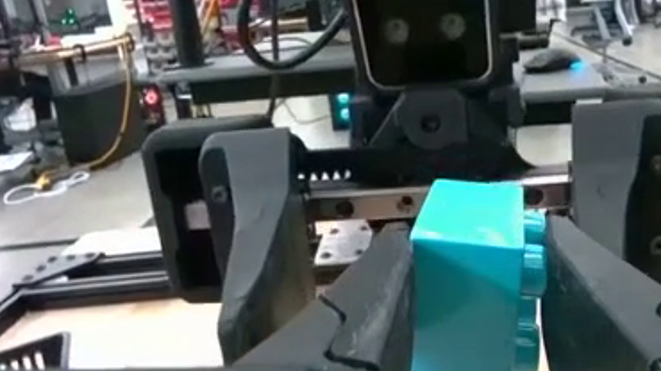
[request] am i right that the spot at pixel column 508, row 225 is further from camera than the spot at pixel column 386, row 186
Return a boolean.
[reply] false
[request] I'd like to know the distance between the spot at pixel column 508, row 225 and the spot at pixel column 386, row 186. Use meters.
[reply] roughly 0.090 meters
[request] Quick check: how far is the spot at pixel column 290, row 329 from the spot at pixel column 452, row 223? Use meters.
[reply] roughly 0.043 meters
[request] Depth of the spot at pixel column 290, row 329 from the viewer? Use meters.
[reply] roughly 0.069 meters
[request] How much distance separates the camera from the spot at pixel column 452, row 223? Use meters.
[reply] roughly 0.102 meters
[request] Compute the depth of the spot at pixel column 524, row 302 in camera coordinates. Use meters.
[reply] roughly 0.099 meters
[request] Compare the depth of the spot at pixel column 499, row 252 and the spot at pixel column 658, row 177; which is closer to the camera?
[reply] the spot at pixel column 499, row 252
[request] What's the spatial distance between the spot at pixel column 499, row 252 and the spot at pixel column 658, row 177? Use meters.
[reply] roughly 0.081 meters
